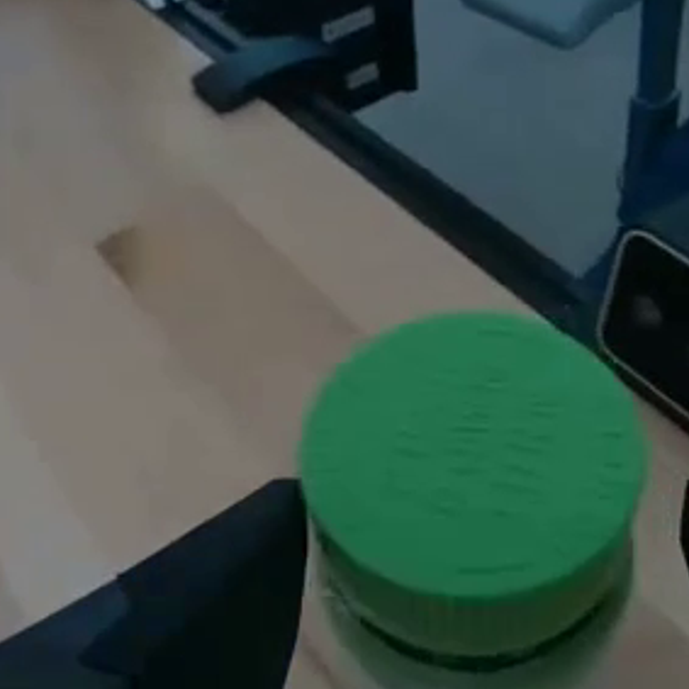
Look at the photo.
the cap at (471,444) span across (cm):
4
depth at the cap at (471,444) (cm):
9
